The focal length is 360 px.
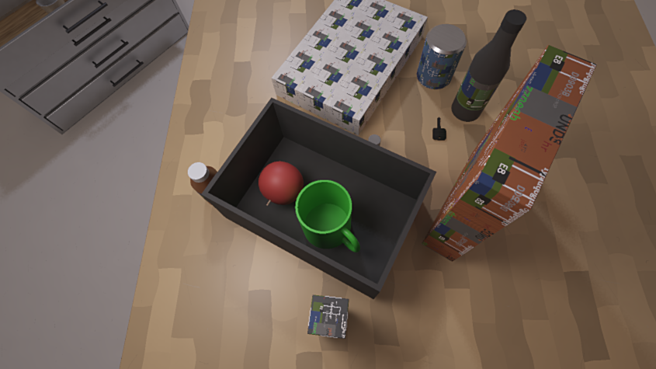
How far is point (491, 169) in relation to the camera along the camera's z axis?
1.194ft

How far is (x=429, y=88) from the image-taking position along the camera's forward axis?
74.5 cm

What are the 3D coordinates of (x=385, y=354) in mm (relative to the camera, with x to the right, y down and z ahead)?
(90, 265, 558)

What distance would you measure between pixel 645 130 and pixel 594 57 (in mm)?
188

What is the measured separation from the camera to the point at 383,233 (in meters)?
0.629

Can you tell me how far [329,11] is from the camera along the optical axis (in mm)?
767

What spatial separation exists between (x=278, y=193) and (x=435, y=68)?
15.18 inches

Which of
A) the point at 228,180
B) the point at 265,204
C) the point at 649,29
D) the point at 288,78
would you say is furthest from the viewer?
the point at 649,29

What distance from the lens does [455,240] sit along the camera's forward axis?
1.712 feet

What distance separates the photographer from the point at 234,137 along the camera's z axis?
72.1cm

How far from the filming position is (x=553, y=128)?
0.379m

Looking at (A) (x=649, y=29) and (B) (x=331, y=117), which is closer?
(B) (x=331, y=117)

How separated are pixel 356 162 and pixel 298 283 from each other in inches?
9.20

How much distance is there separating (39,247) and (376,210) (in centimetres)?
140.1

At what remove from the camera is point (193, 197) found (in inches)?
26.56

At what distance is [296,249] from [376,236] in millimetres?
159

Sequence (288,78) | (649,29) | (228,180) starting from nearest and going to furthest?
(228,180) < (288,78) < (649,29)

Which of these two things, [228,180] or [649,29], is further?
[649,29]

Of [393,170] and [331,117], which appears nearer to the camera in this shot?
[393,170]

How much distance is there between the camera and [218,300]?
1.973 feet

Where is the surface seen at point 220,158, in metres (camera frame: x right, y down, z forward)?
(-0.210, -0.052, 0.704)

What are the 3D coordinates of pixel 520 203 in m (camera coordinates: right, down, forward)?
(0.190, 0.018, 0.350)

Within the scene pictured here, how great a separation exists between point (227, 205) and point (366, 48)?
1.396 feet
